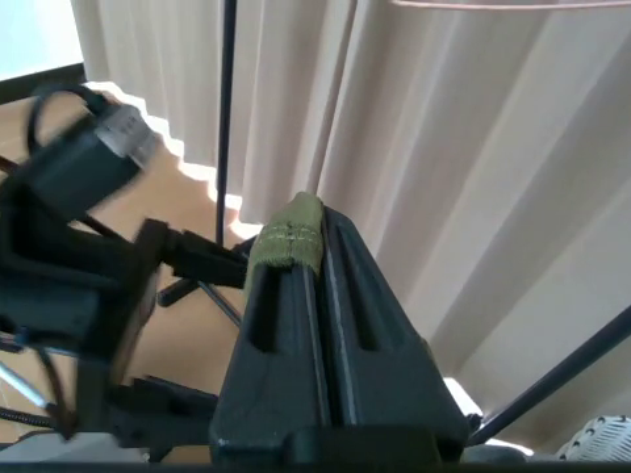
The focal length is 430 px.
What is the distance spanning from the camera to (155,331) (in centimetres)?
103.3

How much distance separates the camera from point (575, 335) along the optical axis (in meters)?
0.78

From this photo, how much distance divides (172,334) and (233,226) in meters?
0.38

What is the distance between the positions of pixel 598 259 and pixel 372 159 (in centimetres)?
39.5

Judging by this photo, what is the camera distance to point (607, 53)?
0.54m

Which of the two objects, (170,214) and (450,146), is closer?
(450,146)

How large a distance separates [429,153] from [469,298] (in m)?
0.33

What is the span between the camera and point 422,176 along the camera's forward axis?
0.79 metres

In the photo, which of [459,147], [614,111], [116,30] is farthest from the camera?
[116,30]

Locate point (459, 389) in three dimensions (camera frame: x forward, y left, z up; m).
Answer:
(1.058, -0.342, -0.366)

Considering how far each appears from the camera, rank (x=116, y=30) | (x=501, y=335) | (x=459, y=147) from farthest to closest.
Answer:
(x=116, y=30)
(x=501, y=335)
(x=459, y=147)

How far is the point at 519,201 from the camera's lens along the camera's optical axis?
28.16 inches

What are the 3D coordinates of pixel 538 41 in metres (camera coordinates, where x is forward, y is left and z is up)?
(0.565, -0.279, 0.246)

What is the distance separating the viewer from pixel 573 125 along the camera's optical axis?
60.7 cm

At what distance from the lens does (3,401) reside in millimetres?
891

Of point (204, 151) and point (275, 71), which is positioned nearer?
point (275, 71)

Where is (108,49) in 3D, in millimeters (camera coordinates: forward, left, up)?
(1282, 642, 582)

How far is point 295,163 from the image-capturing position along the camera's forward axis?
3.178 feet

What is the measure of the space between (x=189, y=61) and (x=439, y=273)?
30.50 inches

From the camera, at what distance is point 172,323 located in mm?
1047

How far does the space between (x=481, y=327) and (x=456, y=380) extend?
20.8 cm

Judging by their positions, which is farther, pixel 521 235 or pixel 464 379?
pixel 464 379

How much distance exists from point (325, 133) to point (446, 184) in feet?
0.87
